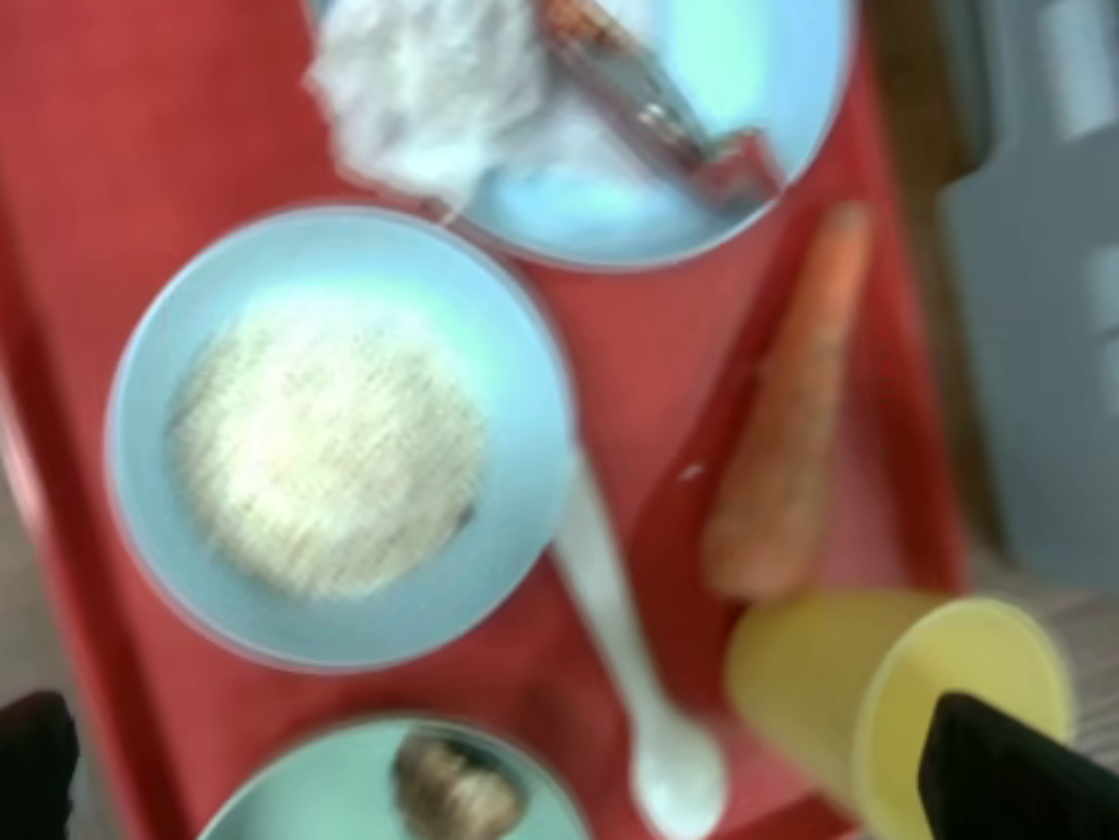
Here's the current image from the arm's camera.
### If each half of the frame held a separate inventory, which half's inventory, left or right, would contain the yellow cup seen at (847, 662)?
right

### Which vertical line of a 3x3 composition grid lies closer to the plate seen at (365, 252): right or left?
left

